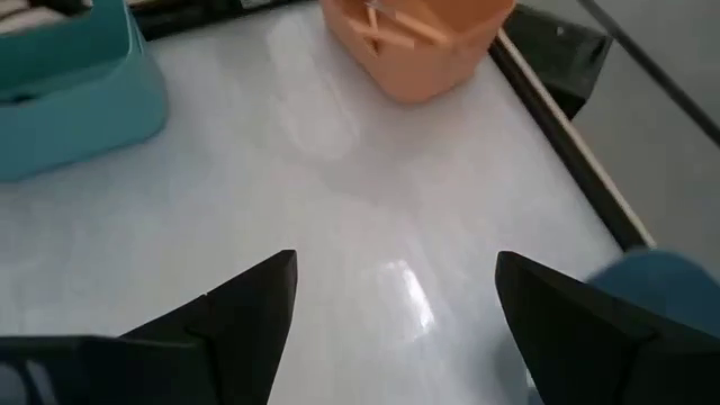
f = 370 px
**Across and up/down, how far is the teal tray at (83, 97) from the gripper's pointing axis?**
310 mm to the left / 27 mm up.

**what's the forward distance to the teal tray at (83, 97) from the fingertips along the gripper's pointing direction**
302 mm.

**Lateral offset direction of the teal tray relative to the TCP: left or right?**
Left.

